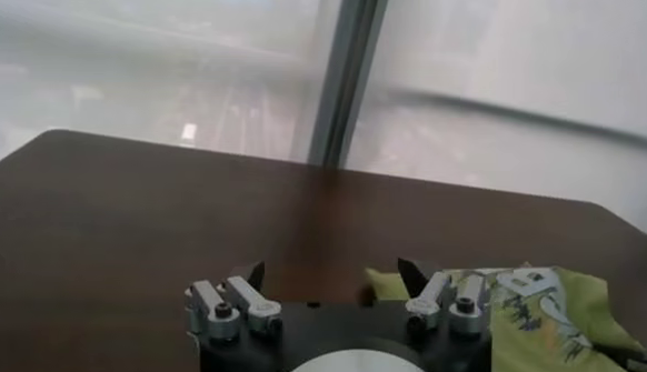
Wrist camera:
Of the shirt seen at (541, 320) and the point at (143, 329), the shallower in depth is the point at (143, 329).
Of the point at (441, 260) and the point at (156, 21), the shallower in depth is the point at (441, 260).
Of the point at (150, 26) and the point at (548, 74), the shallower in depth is the point at (150, 26).
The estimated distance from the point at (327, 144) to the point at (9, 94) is 0.681 m.
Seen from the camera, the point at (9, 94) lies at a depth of 0.738 m.
